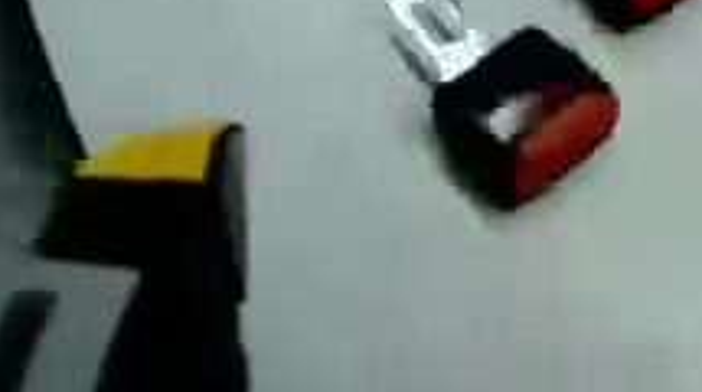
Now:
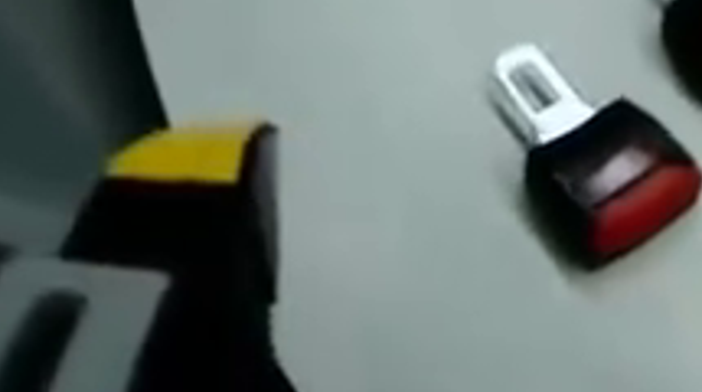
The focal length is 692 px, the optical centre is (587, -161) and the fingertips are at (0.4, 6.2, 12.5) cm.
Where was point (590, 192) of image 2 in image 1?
[506, 128]
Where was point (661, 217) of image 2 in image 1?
[578, 149]
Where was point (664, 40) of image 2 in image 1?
out of view
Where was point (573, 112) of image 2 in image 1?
[478, 45]
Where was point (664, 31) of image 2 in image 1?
out of view
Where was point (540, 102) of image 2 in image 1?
[443, 38]
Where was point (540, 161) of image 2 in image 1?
[448, 99]
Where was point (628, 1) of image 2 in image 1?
out of view
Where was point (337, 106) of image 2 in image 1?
[229, 53]
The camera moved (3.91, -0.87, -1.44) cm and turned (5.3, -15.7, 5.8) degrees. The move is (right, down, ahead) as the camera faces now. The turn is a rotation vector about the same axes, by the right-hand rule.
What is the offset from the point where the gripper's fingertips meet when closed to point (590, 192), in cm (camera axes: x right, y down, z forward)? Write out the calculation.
Same point in image 1: (506, 128)
Lens distortion: large, but it mostly cancels out here
With the camera's turn undone = (506, 128) rotated by (-5.3, 15.7, -5.8) degrees = (732, 208)
Disparity in x = 732 − 590 = 142 px
Pixels from centre = 732 − 587 = 145 px
Depth = (focal length × move right − pixels from centre × move ahead) ÷ disparity = (692 × 3.91 − 145 × (-1.44)) ÷ 142 = (2705.72 − (-208.8)) ÷ 142 = 2914.52 ÷ 142 = 20.5 cm
Right of the camera ≈ 0.1 cm
Down from the camera ≈ 11.5 cm
From the fingertips = (right, down, depth) − fingertips = (0.1, 11.5, 20.5) − (0.4, 6.2, 12.5) = (-0.3, 5.3, 8.0) cm
Between the fingers? no
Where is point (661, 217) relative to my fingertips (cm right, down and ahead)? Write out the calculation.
Same point in image 1: (578, 149)
Lens distortion: large, but it mostly cancels out here
With the camera's turn undone = (578, 149) rotated by (-5.3, 15.7, -5.8) degrees = (815, 234)
Disparity in x = 815 − 661 = 154 px
Pixels from centre = 815 − 587 = 228 px
Depth = (focal length × move right − pixels from centre × move ahead) ÷ disparity = (692 × 3.91 − 228 × (-1.44)) ÷ 154 = (2705.72 − (-328.32)) ÷ 154 = 3034.04 ÷ 154 = 19.7 cm
Right of the camera ≈ 2.3 cm
Down from the camera ≈ 12.1 cm
From the fingertips = (right, down, depth) − fingertips = (2.3, 12.1, 19.7) − (0.4, 6.2, 12.5) = (1.9, 5.9, 7.2) cm
Between the fingers? no
